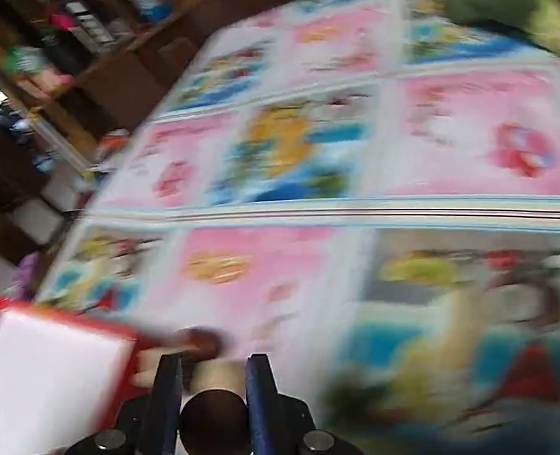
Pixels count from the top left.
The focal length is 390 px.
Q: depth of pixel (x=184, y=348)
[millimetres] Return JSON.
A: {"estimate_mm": 204}
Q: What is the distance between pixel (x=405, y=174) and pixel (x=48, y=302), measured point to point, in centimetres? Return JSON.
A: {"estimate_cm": 32.4}
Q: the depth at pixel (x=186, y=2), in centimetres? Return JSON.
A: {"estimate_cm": 120.2}
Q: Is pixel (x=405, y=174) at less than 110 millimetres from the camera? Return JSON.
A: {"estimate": false}
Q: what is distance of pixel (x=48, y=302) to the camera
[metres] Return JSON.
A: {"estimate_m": 0.315}
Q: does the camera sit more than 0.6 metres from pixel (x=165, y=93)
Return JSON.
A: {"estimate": true}
